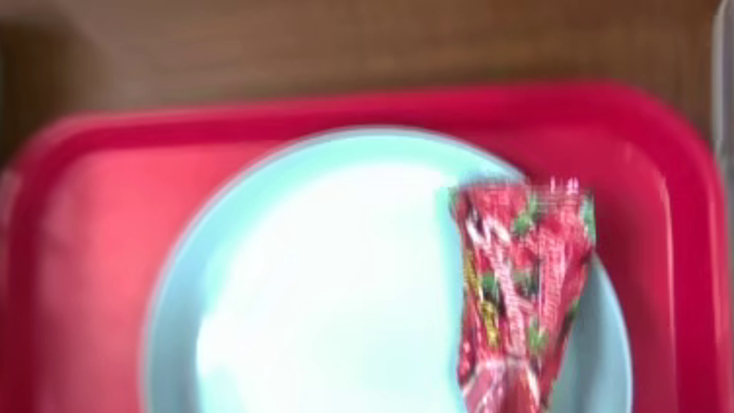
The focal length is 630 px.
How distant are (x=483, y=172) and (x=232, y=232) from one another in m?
0.102

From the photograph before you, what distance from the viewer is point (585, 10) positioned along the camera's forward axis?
26.1 centimetres

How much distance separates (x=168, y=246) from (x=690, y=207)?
0.212m

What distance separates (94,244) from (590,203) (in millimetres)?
213

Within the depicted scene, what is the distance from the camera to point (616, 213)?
245 millimetres

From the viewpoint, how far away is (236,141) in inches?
10.92

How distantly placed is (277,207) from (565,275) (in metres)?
0.113

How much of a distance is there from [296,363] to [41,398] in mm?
125

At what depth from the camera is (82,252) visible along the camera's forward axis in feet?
0.939

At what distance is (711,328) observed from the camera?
8.70 inches

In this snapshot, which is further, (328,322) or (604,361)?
(328,322)

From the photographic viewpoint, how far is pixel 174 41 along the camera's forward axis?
0.975 ft

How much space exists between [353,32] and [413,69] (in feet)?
0.106

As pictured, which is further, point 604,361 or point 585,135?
point 585,135

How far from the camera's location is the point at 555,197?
0.732 ft

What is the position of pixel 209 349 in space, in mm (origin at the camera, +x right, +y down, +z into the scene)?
(-66, 60, 259)

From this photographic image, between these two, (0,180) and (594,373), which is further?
(0,180)

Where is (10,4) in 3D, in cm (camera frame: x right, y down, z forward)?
(-18.0, -10.1, 31.9)

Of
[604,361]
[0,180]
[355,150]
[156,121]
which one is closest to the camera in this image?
[604,361]

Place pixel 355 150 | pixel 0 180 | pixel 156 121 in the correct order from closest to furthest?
1. pixel 355 150
2. pixel 156 121
3. pixel 0 180

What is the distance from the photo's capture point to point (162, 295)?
252 mm

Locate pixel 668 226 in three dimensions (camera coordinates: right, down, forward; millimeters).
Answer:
(114, 8, 240)

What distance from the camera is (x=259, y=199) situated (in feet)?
0.828
